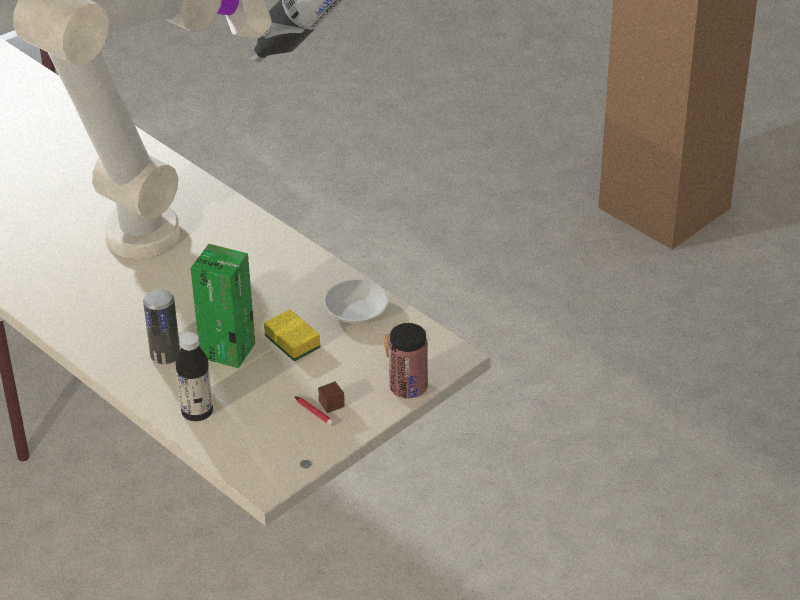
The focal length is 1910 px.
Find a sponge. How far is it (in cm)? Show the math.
Pixel: (292, 335)
Edges: (279, 348), (304, 321)
Size in pixels = sqrt((304 - 279)**2 + (348 - 321)**2) = 37 px
True size ~ 6.7 cm
Distance from the camera = focal length * true size / size in pixels = 1910 * 6.7 / 37 = 345.9 cm
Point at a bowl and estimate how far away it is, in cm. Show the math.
Pixel: (356, 300)
Edges: (324, 301), (387, 301)
Size in pixels = 387 - 324 = 63 px
True size ~ 11.3 cm
Distance from the camera = focal length * true size / size in pixels = 1910 * 11.3 / 63 = 342.6 cm
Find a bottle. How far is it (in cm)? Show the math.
Pixel: (293, 17)
Edges: (274, 5), (306, 37)
Size in pixels = sqrt((306 - 274)**2 + (37 - 5)**2) = 45 px
True size ~ 8.6 cm
Distance from the camera = focal length * true size / size in pixels = 1910 * 8.6 / 45 = 365.0 cm
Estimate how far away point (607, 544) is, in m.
4.25
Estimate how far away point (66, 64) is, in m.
3.20
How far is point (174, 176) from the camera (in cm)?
350.0
